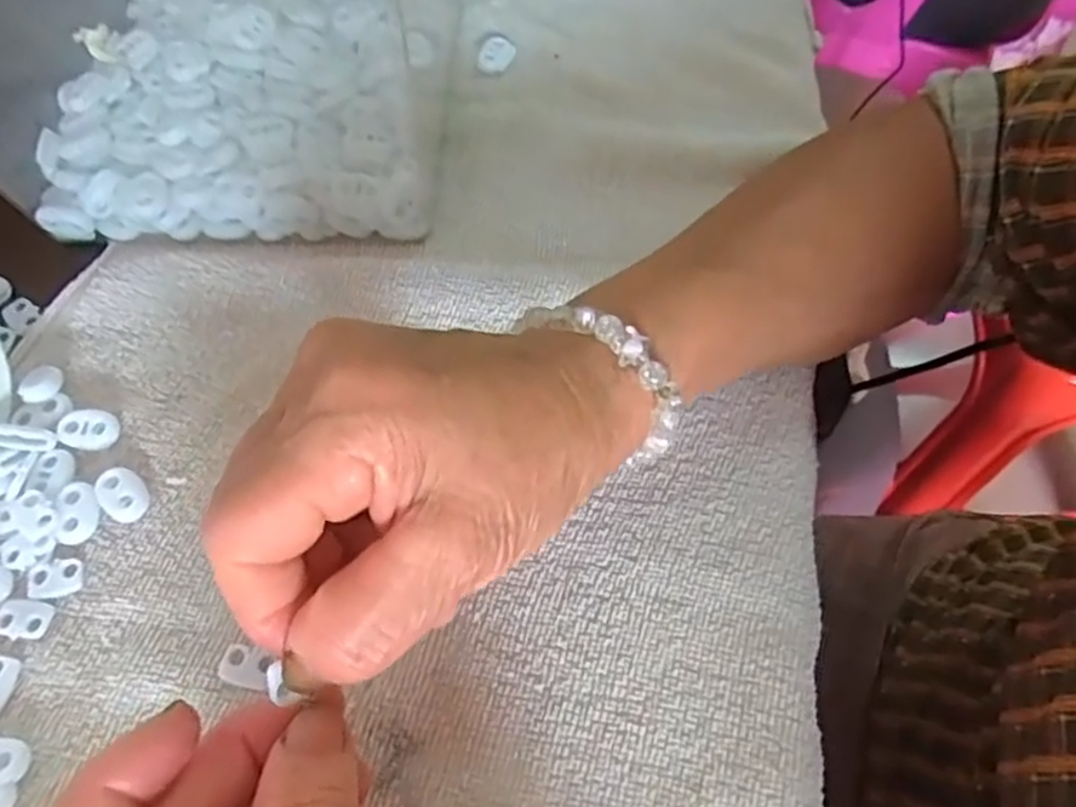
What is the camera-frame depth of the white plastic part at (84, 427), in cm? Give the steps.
Edges: (55, 430), (120, 430)
True span across the view ~ 2.4 cm
Span in the image = 120 - 55 = 65 px
Focal length ~ 760 px
Distance = focal length * true span / span in the image = 760 * 2.4 / 65 = 28.1 cm
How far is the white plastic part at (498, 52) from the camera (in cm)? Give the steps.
Edges: (496, 35), (496, 74)
True span across the view ~ 2.0 cm
Span in the image = 74 - 35 = 39 px
Distance = focal length * true span / span in the image = 760 * 2.0 / 39 = 39.0 cm
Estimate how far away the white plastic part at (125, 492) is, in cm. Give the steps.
Edges: (121, 467), (121, 523)
True span across the view ~ 2.0 cm
Span in the image = 523 - 467 = 56 px
Distance = focal length * true span / span in the image = 760 * 2.0 / 56 = 27.1 cm
